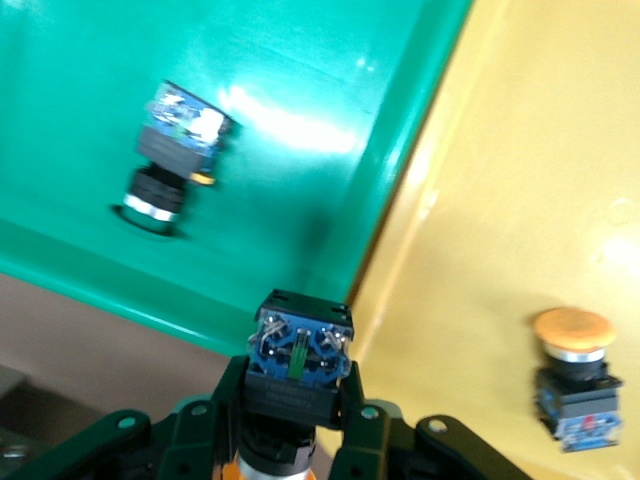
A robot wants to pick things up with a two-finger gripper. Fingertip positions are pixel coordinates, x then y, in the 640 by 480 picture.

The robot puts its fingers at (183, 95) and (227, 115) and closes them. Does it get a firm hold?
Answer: No

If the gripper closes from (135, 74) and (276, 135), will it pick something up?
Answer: Yes

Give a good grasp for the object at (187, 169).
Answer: [[145, 113], [241, 159]]

